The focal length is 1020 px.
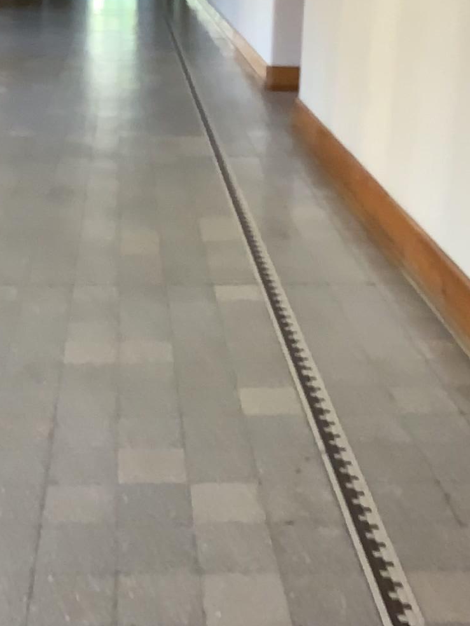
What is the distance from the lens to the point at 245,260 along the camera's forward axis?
4.62 m

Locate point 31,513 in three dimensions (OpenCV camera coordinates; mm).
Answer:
(-542, 534, 2723)

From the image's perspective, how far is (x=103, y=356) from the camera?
12.0 ft

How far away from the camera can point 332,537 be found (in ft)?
8.83

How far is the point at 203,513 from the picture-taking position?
9.08 ft

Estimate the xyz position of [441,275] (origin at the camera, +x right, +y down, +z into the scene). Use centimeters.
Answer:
(82, -15, 416)

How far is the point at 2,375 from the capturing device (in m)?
3.46

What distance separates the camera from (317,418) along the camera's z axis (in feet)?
10.8

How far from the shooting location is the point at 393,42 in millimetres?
4789

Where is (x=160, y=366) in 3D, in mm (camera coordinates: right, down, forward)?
(-263, 186, 3596)

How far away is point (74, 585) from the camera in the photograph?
8.04ft

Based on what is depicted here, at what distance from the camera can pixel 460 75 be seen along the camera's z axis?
3.90 meters
